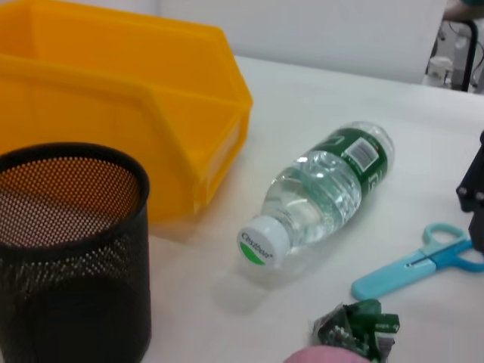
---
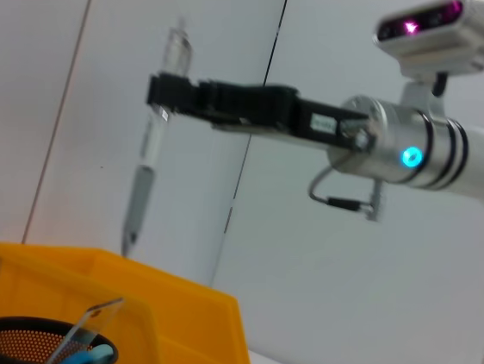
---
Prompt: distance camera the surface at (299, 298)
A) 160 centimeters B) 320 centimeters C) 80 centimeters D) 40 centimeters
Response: C

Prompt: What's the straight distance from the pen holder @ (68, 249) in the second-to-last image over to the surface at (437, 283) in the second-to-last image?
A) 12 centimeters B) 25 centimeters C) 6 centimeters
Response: B

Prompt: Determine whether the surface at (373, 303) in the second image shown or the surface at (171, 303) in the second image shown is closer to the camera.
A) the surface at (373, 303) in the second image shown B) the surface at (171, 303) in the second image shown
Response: B

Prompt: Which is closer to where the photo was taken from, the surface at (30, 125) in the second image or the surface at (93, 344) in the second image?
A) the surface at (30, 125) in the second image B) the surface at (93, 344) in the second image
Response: B

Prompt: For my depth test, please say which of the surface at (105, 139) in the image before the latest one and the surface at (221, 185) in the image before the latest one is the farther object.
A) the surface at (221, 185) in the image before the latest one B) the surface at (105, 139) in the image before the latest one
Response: A

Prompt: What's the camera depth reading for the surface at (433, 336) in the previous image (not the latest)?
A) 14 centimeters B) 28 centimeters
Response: B

